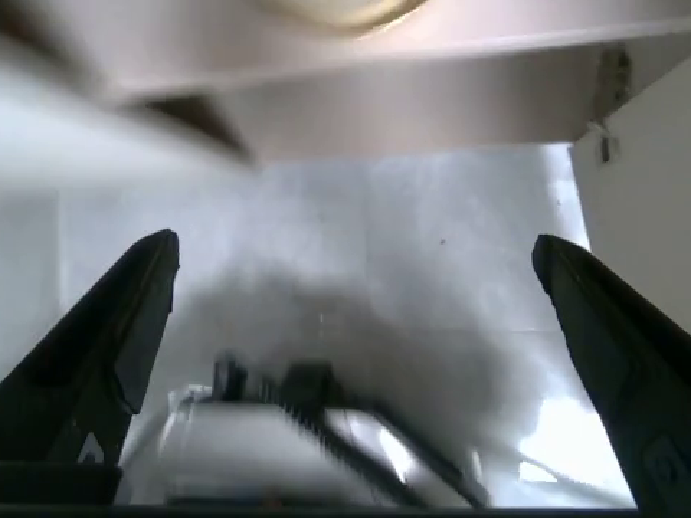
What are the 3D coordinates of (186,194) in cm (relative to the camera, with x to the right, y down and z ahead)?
(-26.1, -10.5, 76.9)

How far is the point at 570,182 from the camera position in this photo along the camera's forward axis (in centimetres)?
64.9

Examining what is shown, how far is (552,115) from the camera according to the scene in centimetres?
52.5

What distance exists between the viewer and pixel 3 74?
0.265 meters

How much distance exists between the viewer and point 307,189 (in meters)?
0.727

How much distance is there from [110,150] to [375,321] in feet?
1.443

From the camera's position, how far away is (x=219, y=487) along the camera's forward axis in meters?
0.535

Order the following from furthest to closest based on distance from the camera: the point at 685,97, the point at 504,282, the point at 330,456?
the point at 504,282, the point at 330,456, the point at 685,97

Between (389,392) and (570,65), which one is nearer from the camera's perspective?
(570,65)

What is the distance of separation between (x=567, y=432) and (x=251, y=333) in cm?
48.9

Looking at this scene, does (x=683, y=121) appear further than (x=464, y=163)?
No

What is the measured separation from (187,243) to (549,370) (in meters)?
0.584

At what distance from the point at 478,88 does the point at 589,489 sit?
57.1 centimetres

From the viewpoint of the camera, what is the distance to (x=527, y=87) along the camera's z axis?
0.528 meters

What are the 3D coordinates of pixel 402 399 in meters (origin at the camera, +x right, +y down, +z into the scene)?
(0.086, 0.213, 0.722)

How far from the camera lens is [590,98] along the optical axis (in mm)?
509

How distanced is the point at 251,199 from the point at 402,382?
0.366 meters

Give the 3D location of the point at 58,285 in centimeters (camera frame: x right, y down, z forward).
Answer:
(-50.8, 4.7, 81.7)

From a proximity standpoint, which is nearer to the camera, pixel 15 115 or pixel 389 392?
pixel 15 115

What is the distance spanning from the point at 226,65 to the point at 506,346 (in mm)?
537

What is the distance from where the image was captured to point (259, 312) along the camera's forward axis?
29.83 inches

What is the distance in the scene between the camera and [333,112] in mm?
574

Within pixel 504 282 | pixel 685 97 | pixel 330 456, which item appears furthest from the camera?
pixel 504 282
